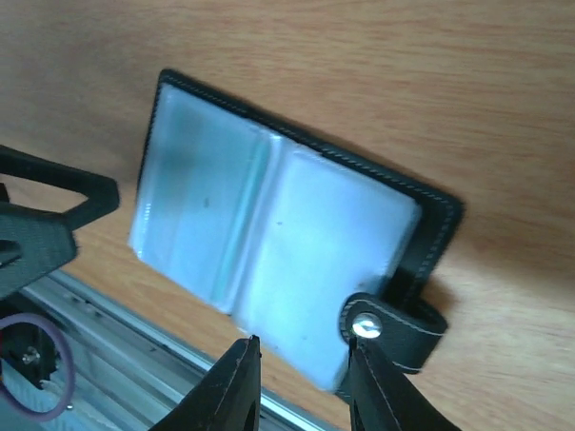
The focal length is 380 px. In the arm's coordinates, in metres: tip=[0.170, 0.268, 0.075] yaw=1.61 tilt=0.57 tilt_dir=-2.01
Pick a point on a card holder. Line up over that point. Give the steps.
Card holder: at (306, 240)
Spot straight below the gripper: (368, 297)
Offset right in the image ≈ -0.031 m
Offset up in the image ≈ 0.015 m
Image right, in the arm's axes = (cos(yaw), sin(yaw)) = (cos(1.61), sin(1.61)) = (-0.039, 0.999)
Image up, in the arm's axes = (-sin(yaw), cos(yaw)) = (-0.999, -0.039)
Move = offset right × image right + offset up × image up = -0.031 × (-0.039, 0.999) + 0.015 × (-0.999, -0.039) = (-0.014, -0.032) m
New position = tip + move = (0.170, 0.268) + (-0.014, -0.032) = (0.156, 0.236) m
Length of the move = √((-0.014)² + (-0.032)²) = 0.035 m
Lined up already (within 0.02 m)? 0.035 ≥ 0.02, so no
